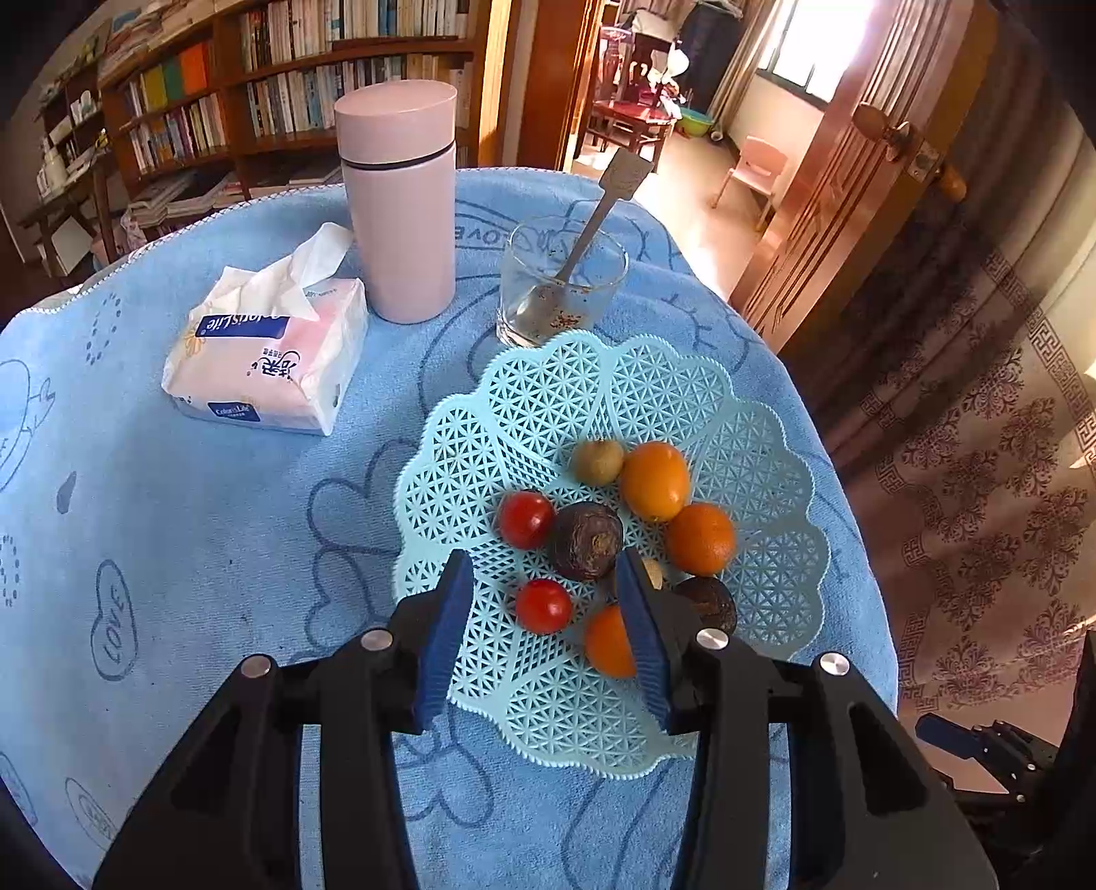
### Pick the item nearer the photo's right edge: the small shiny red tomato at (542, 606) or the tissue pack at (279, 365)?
the small shiny red tomato

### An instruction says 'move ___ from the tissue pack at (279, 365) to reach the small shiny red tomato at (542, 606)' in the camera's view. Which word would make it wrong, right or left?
left

